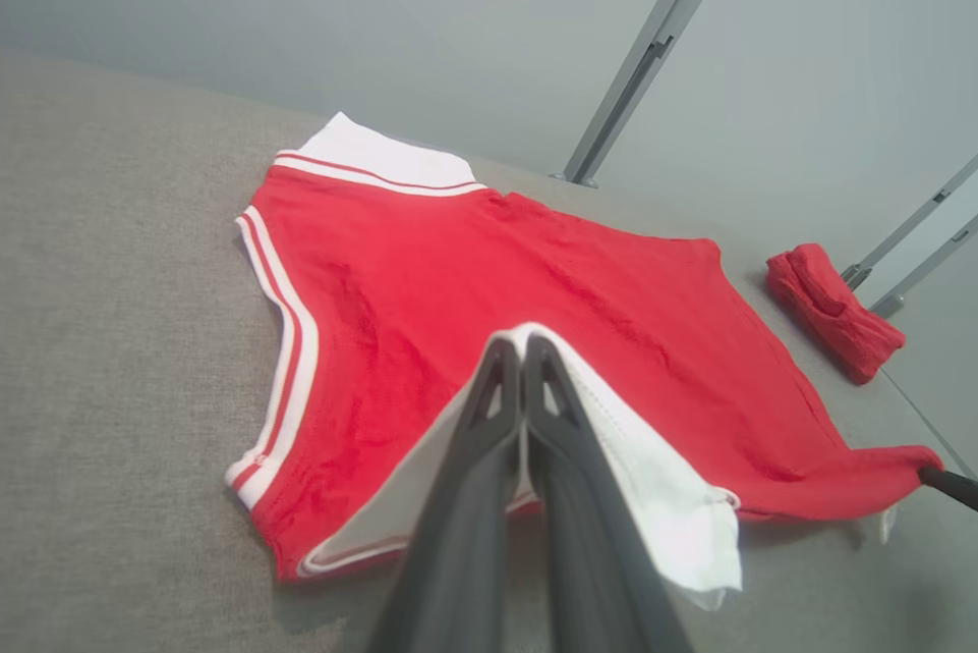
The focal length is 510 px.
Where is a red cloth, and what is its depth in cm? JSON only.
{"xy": [861, 340], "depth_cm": 46.7}
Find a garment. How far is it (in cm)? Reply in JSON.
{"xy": [413, 264], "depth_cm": 30.4}
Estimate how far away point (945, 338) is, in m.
1.18
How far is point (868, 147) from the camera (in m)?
1.07
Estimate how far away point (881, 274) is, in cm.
133.0
